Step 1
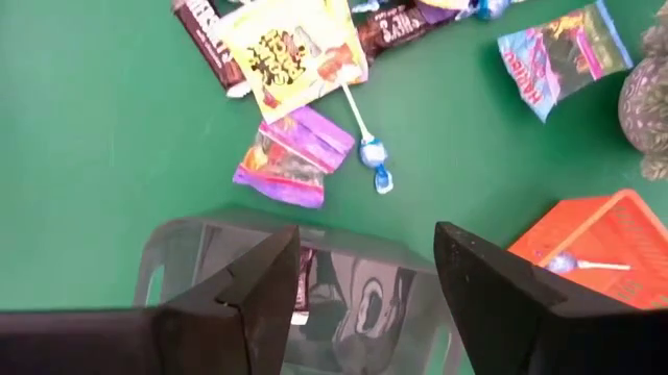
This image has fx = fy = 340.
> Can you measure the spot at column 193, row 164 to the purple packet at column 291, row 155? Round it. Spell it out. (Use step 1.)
eight centimetres
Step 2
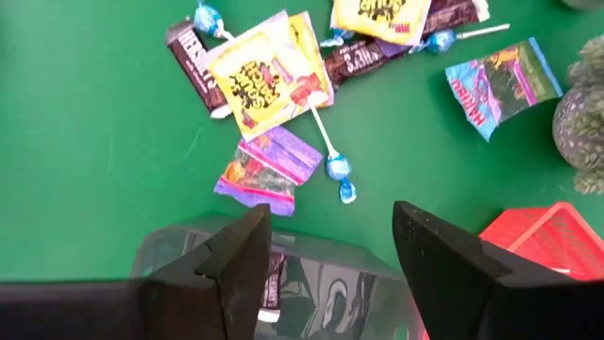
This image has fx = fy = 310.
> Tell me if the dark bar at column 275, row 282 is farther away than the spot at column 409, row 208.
yes
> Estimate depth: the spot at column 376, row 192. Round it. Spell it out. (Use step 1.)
twenty-eight centimetres
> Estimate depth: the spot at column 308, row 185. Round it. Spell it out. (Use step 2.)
twenty-eight centimetres
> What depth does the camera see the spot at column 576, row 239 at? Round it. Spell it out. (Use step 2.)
twenty-five centimetres
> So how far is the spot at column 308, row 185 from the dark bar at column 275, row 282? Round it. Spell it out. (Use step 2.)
nine centimetres
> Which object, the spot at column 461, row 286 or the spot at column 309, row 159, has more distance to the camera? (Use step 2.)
the spot at column 309, row 159
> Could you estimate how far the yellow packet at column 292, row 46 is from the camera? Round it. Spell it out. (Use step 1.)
twenty-four centimetres
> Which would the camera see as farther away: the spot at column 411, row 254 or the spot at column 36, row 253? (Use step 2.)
the spot at column 36, row 253
